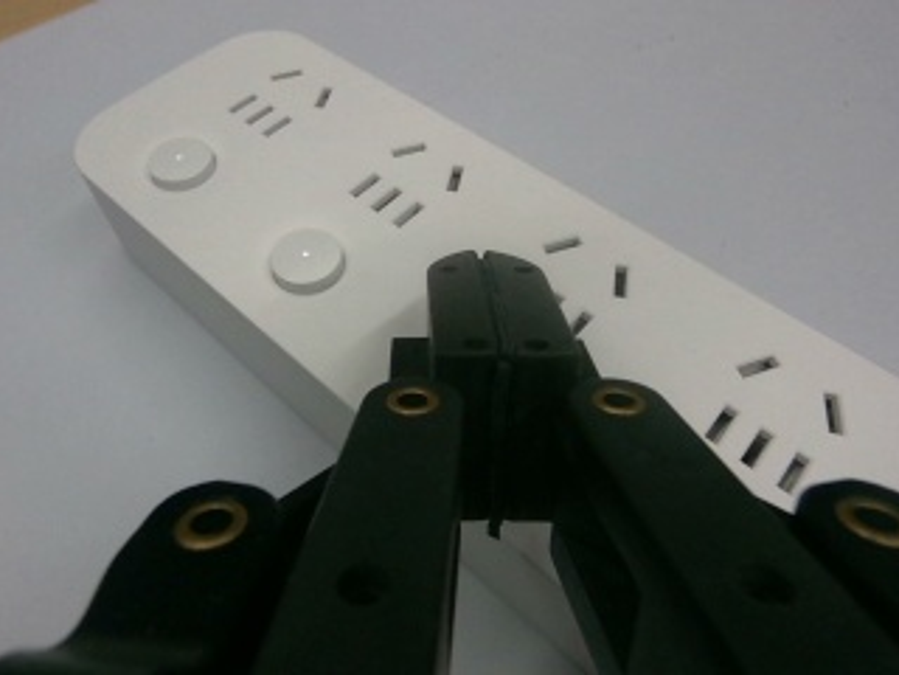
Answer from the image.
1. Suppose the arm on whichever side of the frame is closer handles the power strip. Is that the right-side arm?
No.
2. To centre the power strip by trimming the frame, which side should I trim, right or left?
Right.
